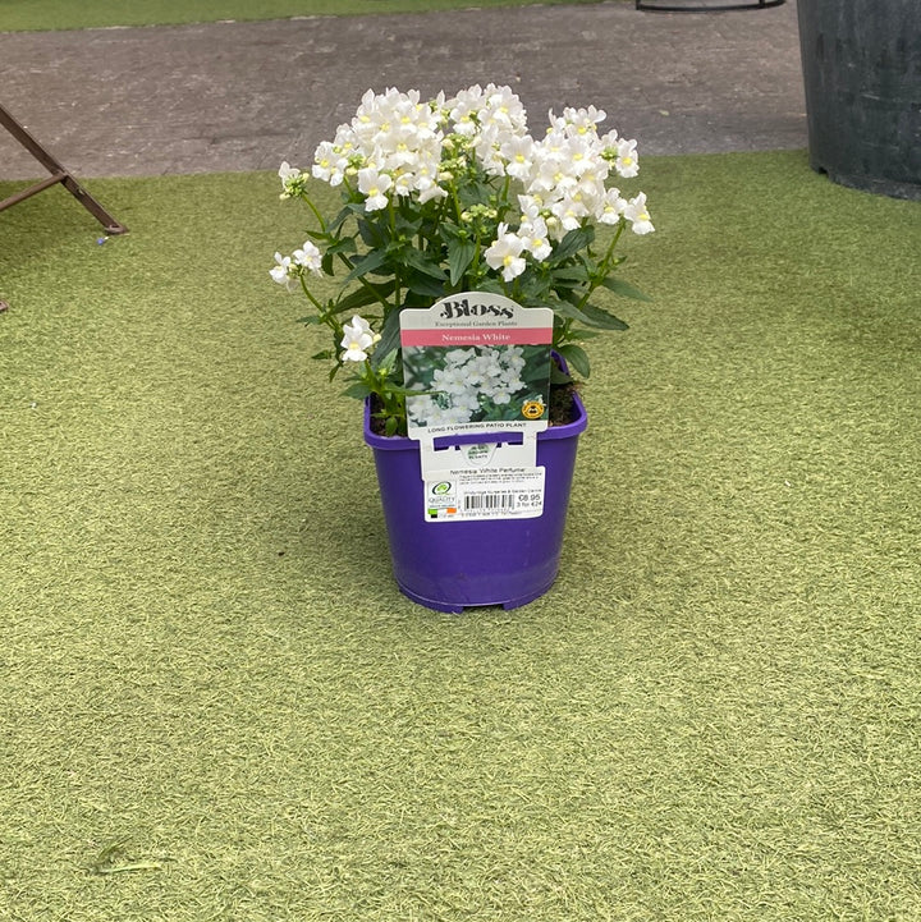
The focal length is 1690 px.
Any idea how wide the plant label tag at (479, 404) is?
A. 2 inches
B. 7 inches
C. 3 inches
C.

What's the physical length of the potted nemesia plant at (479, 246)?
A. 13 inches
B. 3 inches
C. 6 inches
A.

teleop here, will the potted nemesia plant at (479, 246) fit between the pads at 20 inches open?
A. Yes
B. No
A.

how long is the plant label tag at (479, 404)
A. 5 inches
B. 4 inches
A.

